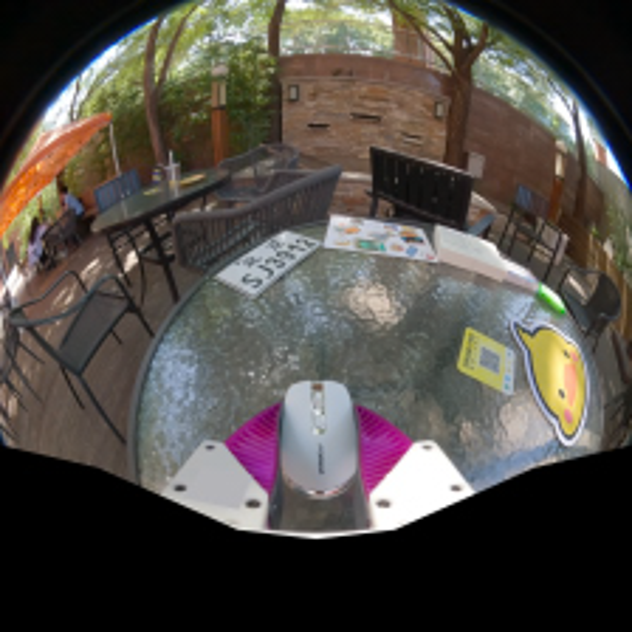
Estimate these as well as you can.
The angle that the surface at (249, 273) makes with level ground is 3 degrees.
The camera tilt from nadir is 46 degrees.
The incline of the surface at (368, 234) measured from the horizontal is 1 degree.
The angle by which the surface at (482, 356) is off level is 1 degree.
